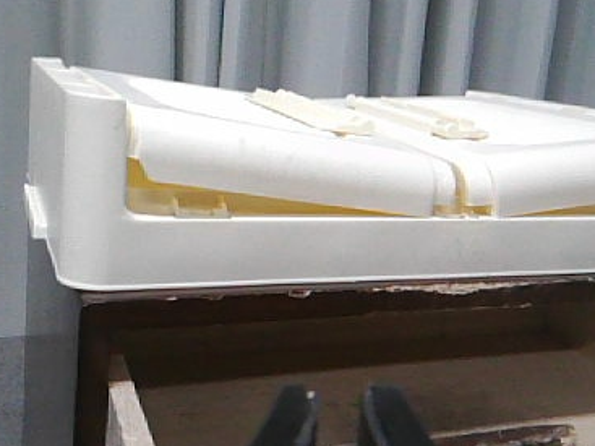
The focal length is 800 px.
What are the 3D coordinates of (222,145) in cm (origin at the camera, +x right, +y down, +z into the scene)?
(-2.8, -3.0, 30.6)

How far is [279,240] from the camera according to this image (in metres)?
0.32

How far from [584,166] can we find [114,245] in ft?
0.72

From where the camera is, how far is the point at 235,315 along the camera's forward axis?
0.31m

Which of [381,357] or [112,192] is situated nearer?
[112,192]

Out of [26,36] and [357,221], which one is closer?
[357,221]

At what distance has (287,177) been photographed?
0.32 meters

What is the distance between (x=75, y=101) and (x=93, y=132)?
12mm

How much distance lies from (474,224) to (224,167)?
0.389ft

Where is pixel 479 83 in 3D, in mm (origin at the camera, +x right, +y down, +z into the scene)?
(230, -177, 1001)

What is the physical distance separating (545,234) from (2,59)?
0.56 m

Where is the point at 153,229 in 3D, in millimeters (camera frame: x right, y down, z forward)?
(-54, 2, 302)

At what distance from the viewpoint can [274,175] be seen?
0.31 m

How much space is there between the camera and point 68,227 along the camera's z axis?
0.983 ft

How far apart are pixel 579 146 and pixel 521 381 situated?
148mm

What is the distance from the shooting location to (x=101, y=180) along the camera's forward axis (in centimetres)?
29.3

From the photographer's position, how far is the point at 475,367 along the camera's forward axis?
1.543ft

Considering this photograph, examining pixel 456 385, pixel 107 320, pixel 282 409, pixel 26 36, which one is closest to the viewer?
pixel 282 409

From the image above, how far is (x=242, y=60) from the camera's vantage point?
0.84 meters

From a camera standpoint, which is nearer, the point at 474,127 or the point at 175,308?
the point at 175,308

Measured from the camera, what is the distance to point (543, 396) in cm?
44.1

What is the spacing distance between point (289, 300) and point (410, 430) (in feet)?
0.73

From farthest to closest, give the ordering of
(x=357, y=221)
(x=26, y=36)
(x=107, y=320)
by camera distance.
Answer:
(x=26, y=36) > (x=357, y=221) > (x=107, y=320)
